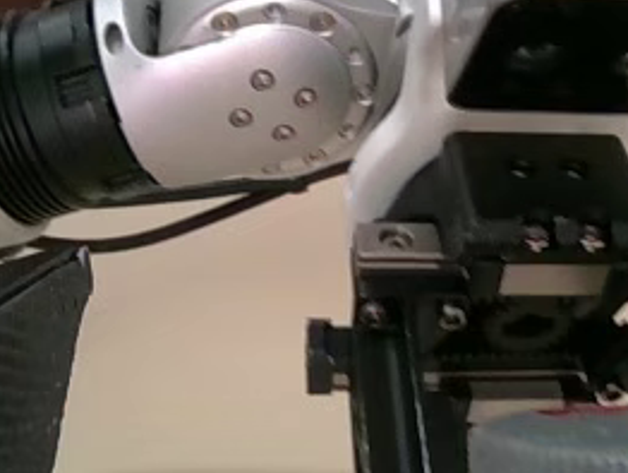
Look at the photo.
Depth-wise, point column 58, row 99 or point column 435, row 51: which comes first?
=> Closer: point column 435, row 51
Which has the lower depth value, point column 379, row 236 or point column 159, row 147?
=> Point column 379, row 236 is closer to the camera.
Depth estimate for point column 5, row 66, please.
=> Estimated at 23.2 centimeters.
